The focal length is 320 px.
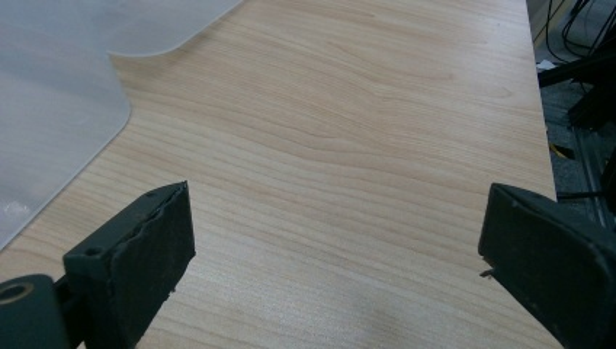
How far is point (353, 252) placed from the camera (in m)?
0.150

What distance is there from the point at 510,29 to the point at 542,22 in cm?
164.4

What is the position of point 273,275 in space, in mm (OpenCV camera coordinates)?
(-15, 45, 141)

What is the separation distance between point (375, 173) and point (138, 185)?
12.7 centimetres

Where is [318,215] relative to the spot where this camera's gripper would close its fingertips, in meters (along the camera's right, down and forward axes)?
(-0.003, 0.012, 0.047)

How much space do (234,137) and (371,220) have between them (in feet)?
0.300

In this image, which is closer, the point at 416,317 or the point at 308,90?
the point at 416,317

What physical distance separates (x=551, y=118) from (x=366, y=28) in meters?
1.387

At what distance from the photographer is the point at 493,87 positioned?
0.764 feet

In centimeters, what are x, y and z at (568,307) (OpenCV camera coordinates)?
(5.6, 2.8, 6.7)

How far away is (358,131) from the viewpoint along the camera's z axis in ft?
0.643

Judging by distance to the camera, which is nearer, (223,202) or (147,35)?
(223,202)

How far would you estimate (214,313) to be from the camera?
13.0 centimetres

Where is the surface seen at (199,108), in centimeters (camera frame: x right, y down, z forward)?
(-6.7, -4.2, 19.8)

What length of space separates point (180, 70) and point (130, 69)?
3.4cm

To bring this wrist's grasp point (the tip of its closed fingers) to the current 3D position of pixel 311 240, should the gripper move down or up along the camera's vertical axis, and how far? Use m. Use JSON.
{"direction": "down", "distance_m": 0.023}

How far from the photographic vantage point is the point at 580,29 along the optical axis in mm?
1663

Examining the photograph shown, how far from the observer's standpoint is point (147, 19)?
9.58 inches

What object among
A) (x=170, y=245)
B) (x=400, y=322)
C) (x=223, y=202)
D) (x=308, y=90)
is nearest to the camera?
(x=170, y=245)

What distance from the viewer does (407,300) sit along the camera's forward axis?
13.8 cm

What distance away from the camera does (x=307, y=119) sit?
198 millimetres

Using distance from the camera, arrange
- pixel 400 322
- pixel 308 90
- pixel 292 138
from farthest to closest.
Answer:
pixel 308 90 > pixel 292 138 > pixel 400 322

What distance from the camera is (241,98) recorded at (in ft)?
0.675

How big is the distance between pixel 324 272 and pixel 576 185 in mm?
1311

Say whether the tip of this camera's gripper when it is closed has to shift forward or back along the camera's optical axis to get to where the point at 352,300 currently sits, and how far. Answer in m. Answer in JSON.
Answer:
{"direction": "forward", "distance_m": 0.025}

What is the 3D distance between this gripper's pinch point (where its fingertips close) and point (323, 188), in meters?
0.057

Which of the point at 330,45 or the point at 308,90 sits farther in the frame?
the point at 330,45
